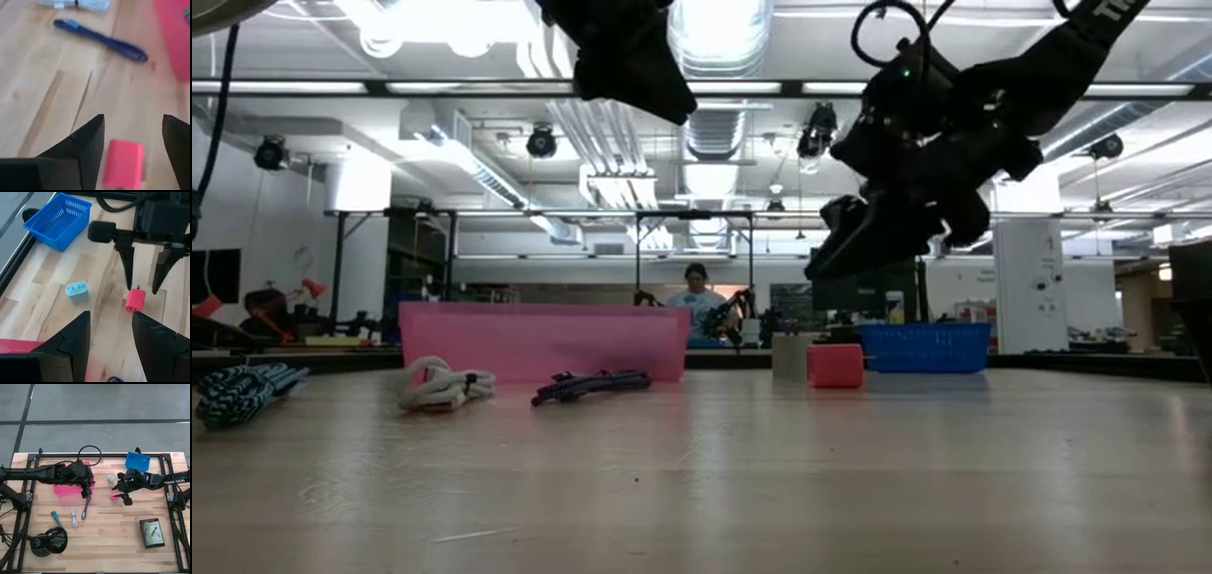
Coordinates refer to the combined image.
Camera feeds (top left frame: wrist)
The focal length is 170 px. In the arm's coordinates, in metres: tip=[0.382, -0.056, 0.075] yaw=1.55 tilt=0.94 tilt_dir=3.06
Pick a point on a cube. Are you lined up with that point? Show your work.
Cube: pixel (122, 163)
Where the gripper would land if lowered vertically: (128, 148)
Offset right in the image: about -0.006 m
Offset up in the image: about -0.013 m
Image right, in the arm's axes = (cos(yaw), sin(yaw)) = (cos(1.55), sin(1.55)) = (0.021, 1.000)
Image up, in the arm's axes = (-sin(yaw), cos(yaw)) = (-1.000, 0.021)
Move = offset right * image right + offset up * image up = -0.006 * (0.021, 1.000) + (-0.013) * (-1.000, 0.021) = (0.013, -0.006) m
Goal = tip + move = (0.382, -0.056) + (0.013, -0.006) = (0.395, -0.062) m
Distance to move = sqrt(0.013^2 + (-0.006)^2) = 0.014 m
Lined up (within 0.02 m)? 0.014 < 0.02, so yes
